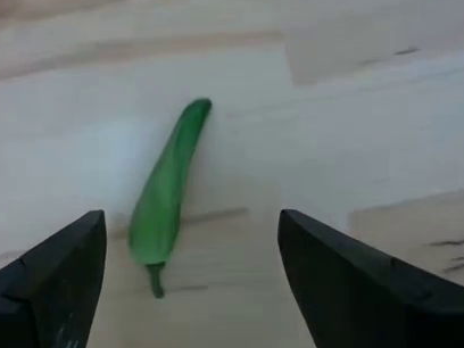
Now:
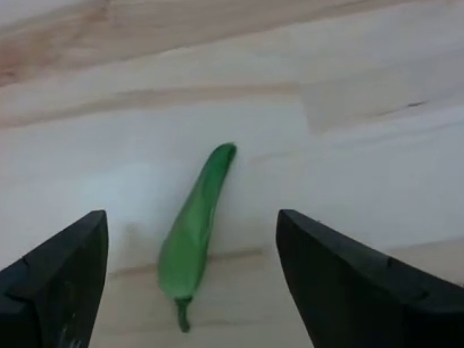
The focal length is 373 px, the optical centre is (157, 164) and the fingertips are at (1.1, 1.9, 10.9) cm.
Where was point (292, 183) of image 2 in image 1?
[272, 139]
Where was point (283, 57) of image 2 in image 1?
[262, 2]
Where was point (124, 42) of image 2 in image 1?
out of view
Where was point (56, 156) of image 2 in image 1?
[17, 118]
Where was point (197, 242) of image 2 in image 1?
[169, 205]
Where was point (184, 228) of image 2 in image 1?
[155, 192]
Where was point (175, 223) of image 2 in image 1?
[146, 187]
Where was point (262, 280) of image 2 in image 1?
[242, 240]
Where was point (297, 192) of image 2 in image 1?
[277, 149]
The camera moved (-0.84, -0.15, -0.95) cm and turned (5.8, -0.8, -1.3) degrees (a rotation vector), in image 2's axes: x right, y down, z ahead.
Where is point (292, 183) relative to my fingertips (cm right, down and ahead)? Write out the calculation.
Match in image 1: (272, 139)
Lens distortion: small, but the shift is too small to rely on once the turn is undone
Depth: about 13.0 cm
Right of the camera = (x - centre x) * depth / focal length = (292 - 157) * 13.0 / 373 = 4.7 cm
Down from the camera = (y - centre y) * depth / focal length = (183 - 164) * 13.0 / 373 = 0.7 cm
Offset = (right, down, depth) - fingertips = (4.7, 0.7, 13.0) - (1.1, 1.9, 10.9) = (3.6, -1.2, 2.1) cm
Is that point where the fingertips would close? no
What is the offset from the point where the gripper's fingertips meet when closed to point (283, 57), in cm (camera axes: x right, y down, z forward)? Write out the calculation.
Match in image 1: (262, 2)
Lens distortion: small
With the camera's turn undone = (262, 2) rotated by (-5.8, 0.8, 1.3) degrees = (267, 47)
Disparity in x = 267 - 283 = -16 px
Pixels from centre = 267 - 157 = 110 px
Depth = (focal length * move right - pixels from centre * move ahead) / disparity = (373 * (-0.84) - 110 * (-0.95)) / (-16) = (-313.32 - (-104.5)) / (-16) = -208.82 / (-16) = 13.1 cm
Right of the camera = (x - centre x) * depth / focal length = (283 - 157) * 13.1 / 373 = 4.4 cm
Down from the camera = (y - centre y) * depth / focal length = (57 - 164) * 13.1 / 373 = -3.8 cm
Offset = (right, down, depth) - fingertips = (4.4, -3.8, 13.1) - (1.1, 1.9, 10.9) = (3.3, -5.7, 2.2) cm
Is that point where the fingertips would close? no
